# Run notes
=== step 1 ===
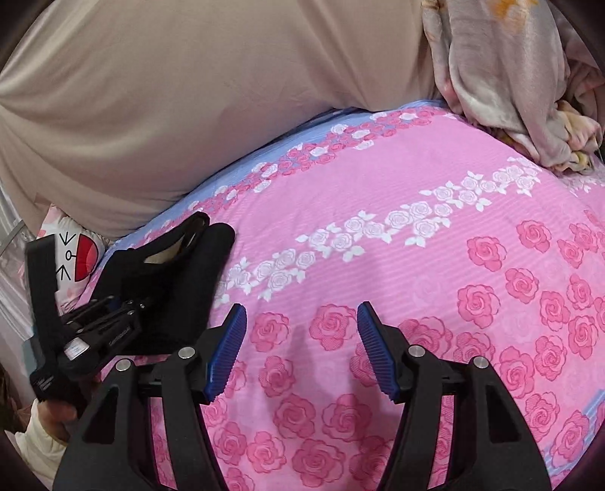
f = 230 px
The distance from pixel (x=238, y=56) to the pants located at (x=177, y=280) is 398 mm.
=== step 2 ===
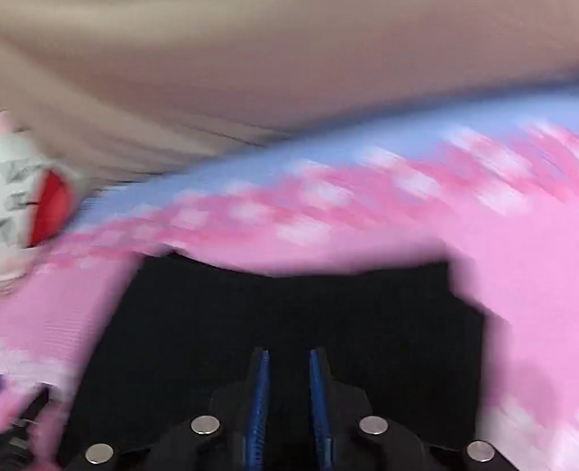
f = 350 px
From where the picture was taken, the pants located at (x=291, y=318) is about 243 mm away.
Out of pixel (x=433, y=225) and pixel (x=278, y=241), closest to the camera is pixel (x=433, y=225).
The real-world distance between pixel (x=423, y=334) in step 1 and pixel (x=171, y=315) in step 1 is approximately 222 mm.
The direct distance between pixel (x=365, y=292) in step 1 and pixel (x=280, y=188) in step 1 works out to 247 mm.
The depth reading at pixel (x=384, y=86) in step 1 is 369 mm.
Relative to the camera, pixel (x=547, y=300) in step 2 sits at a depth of 172 mm.
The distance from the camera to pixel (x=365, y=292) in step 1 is 169 mm.
